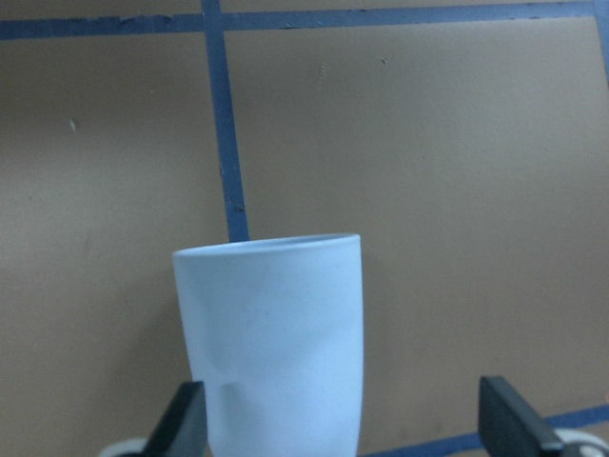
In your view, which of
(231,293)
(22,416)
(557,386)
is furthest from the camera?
(557,386)

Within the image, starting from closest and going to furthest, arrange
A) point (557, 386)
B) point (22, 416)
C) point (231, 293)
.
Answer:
point (231, 293) < point (22, 416) < point (557, 386)

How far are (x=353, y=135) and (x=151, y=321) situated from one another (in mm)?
141

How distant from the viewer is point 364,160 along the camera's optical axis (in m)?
0.238

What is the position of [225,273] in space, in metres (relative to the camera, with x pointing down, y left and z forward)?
(0.015, 0.028, 0.154)

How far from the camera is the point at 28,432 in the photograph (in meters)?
0.204

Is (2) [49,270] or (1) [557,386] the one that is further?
(1) [557,386]

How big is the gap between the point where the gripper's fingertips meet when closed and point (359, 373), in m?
0.020

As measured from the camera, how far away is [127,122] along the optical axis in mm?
222

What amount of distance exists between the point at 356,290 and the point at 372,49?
0.143m

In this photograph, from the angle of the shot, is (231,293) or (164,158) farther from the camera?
(164,158)

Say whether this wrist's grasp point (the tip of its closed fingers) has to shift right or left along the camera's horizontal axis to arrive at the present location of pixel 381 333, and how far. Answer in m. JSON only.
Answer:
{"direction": "right", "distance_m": 0.027}

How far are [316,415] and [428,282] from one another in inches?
4.24

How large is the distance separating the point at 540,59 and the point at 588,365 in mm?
179

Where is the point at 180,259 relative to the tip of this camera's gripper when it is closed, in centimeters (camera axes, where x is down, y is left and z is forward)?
(-4.7, 5.9, 0.5)

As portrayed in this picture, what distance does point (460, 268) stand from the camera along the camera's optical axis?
241 millimetres

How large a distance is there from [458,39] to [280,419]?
22.3 centimetres

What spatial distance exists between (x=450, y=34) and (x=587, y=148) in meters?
0.105

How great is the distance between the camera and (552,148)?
25.6cm

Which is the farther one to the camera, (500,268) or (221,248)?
(500,268)

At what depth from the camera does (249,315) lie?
15.3 cm

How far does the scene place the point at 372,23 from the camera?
245 millimetres

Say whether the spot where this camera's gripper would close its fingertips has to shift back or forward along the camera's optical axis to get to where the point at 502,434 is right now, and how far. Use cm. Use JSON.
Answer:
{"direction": "back", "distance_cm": 3.3}

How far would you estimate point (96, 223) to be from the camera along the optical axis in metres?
0.216

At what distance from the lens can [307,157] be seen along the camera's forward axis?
0.234m

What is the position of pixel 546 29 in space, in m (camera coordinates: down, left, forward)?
(-0.120, -0.144, 0.262)

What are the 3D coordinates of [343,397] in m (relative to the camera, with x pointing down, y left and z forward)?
(0.063, -0.014, 0.167)
